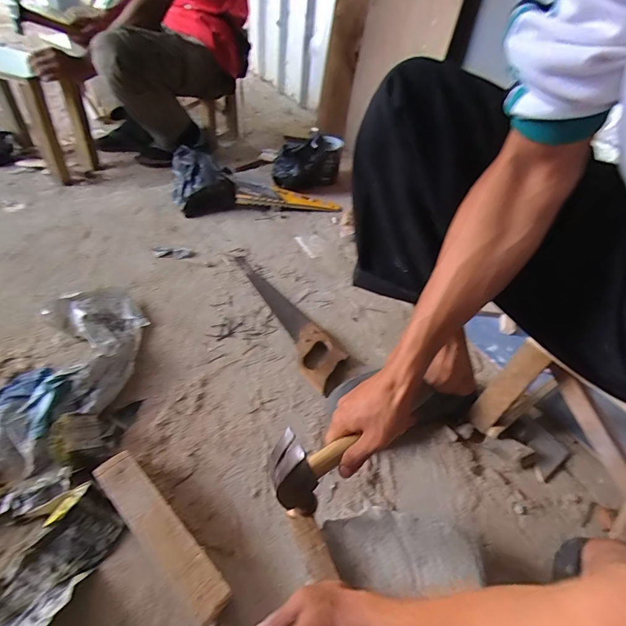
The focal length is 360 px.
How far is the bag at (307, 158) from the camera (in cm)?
116.9
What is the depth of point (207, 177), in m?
0.987
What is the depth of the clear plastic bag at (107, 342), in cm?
67.3
